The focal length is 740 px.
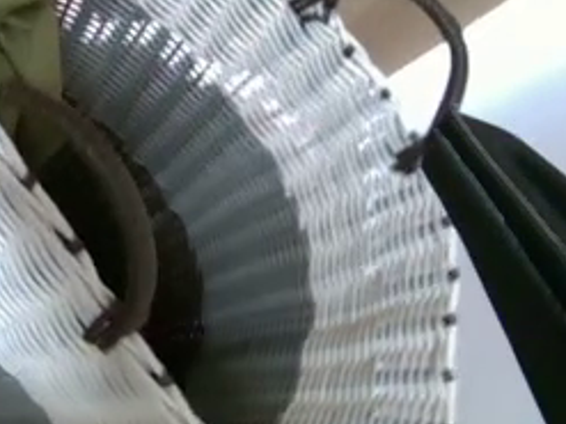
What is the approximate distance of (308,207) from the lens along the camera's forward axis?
2.063 ft

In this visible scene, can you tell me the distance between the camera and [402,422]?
489 mm

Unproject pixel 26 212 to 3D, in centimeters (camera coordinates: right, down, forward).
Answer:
(-11.8, 0.1, 32.7)

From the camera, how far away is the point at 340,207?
60.2 cm

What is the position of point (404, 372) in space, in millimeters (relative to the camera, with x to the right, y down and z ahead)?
(72, 101, 505)

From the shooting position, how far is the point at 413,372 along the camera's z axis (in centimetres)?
49.9

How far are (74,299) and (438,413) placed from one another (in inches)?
9.39

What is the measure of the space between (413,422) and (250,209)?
263mm

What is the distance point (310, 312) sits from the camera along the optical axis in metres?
0.609

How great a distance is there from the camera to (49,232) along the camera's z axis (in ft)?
1.070

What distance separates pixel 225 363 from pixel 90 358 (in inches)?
12.57

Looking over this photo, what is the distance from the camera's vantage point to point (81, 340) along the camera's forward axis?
0.348 meters

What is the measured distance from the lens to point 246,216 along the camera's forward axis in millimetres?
690

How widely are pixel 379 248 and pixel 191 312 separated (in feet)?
0.794

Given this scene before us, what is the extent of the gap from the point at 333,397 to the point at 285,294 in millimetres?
119

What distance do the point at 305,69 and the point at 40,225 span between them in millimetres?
301

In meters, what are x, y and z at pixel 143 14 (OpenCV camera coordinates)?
(-0.115, -0.163, 0.598)

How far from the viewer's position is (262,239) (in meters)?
0.676
